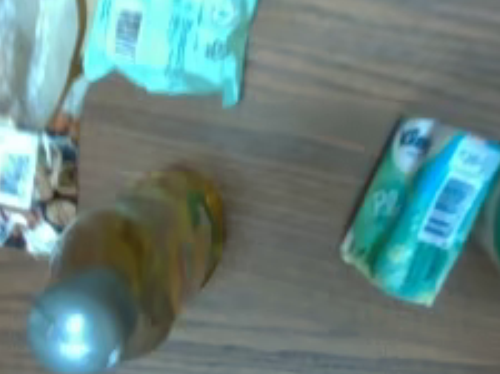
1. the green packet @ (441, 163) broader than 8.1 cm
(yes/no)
No.
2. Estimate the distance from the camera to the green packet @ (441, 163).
29.4 cm.
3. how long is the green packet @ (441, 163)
7.1 cm.
